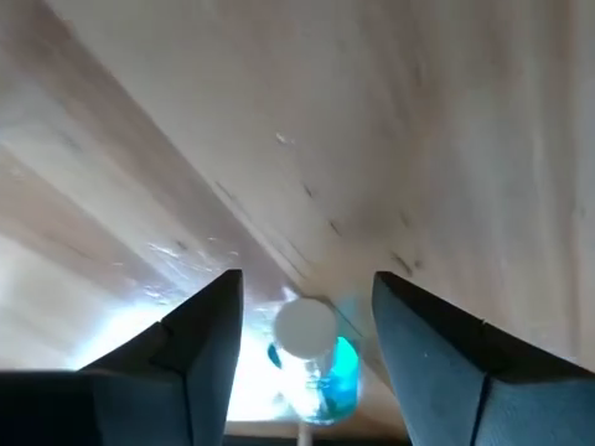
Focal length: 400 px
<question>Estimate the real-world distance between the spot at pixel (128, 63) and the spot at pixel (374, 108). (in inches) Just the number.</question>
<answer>2.1</answer>
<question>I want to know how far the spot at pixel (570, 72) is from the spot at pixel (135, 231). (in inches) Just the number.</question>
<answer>4.7</answer>
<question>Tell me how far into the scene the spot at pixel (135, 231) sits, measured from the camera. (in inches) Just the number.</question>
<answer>5.0</answer>
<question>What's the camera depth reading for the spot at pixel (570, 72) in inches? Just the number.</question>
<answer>3.0</answer>
